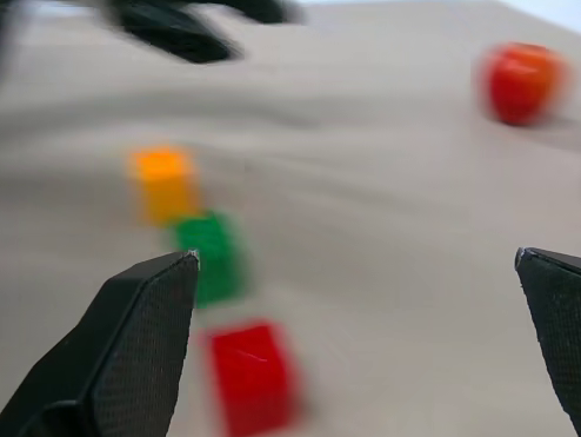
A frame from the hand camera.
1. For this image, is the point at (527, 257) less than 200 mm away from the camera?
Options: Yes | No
Yes
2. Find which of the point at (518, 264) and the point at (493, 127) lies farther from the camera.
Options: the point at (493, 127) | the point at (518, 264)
the point at (493, 127)
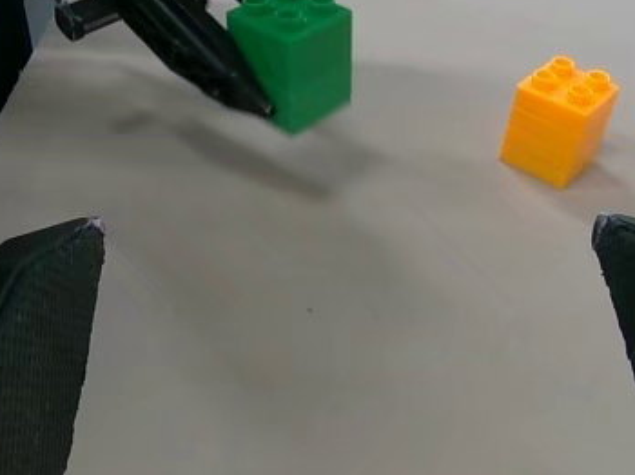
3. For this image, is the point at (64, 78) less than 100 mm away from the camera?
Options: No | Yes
No
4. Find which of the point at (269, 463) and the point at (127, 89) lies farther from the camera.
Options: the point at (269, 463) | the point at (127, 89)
the point at (127, 89)
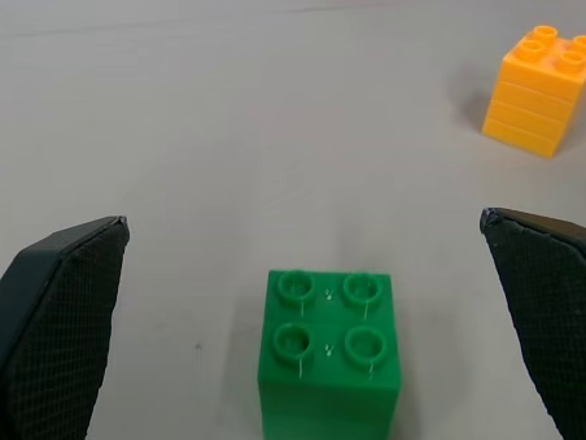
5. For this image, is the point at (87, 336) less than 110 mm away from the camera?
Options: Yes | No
Yes
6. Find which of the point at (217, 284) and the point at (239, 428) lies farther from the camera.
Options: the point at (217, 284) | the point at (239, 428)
the point at (217, 284)
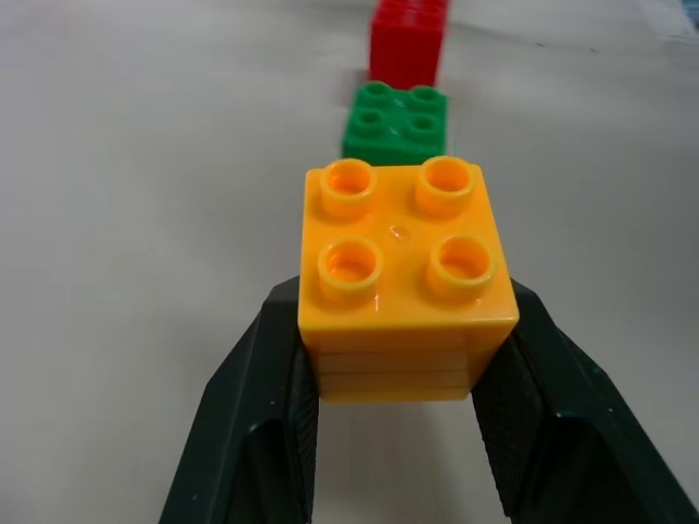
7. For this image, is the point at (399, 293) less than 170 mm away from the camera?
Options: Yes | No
Yes
